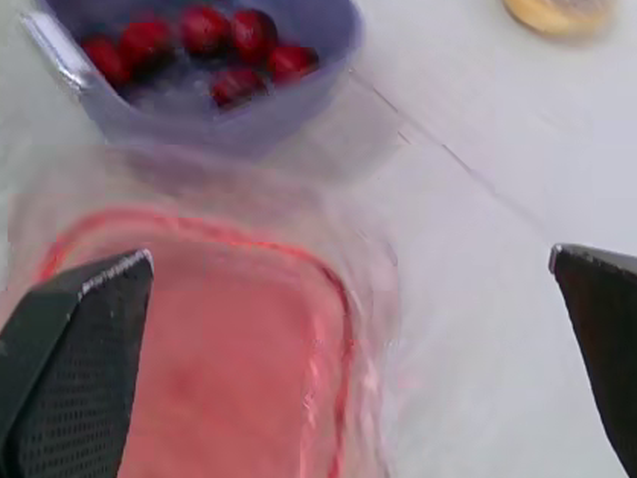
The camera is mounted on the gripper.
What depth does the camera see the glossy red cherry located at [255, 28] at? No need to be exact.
0.34 metres
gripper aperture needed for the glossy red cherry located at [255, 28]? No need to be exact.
0.03 metres
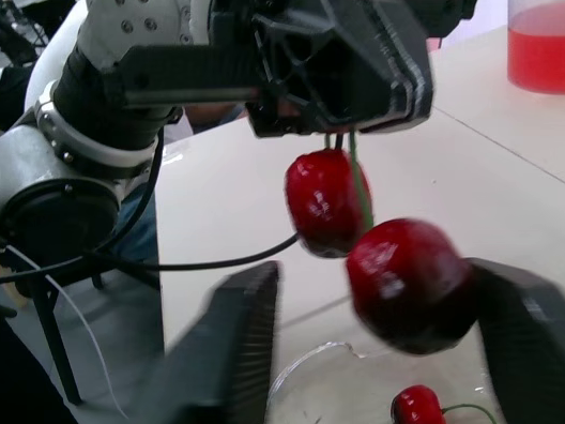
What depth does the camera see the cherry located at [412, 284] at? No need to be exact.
0.09 metres
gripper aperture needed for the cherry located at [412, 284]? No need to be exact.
0.03 metres
